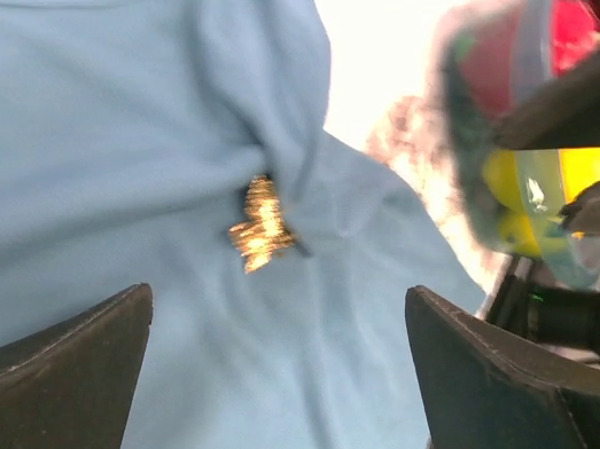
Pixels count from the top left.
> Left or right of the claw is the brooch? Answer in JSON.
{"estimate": "left"}
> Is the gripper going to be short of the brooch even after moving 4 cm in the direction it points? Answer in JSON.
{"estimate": true}
